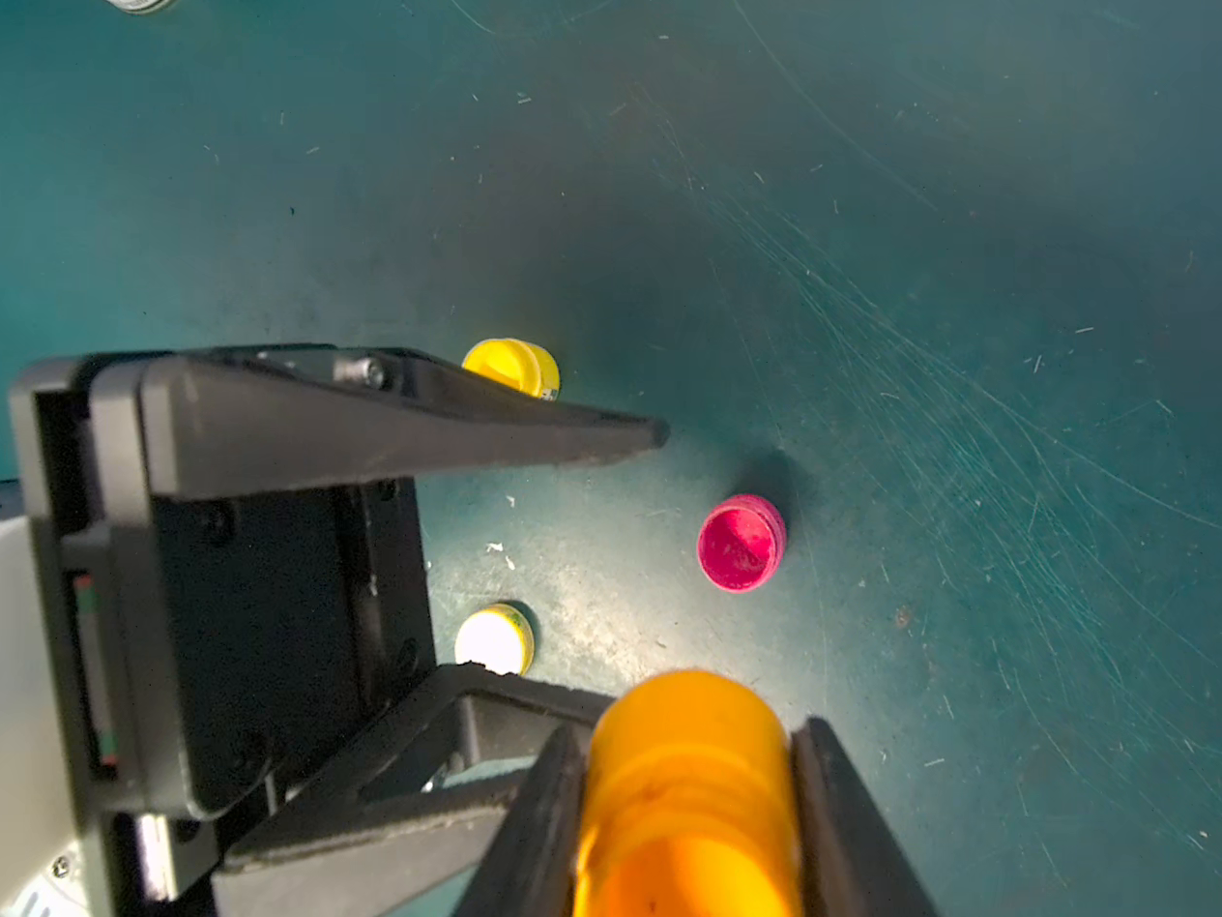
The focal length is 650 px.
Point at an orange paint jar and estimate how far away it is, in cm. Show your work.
Location: (684, 861)
Edges: (579, 843), (800, 843)
Span in the image = 800 − 579 = 221 px
Physical span ≈ 2.6 cm
Distance from the camera = focal length × physical span / span in the image = 650 × 2.6 / 221 = 7.6 cm
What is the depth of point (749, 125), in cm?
28.7
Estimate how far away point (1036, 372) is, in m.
0.25
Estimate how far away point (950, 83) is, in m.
0.27
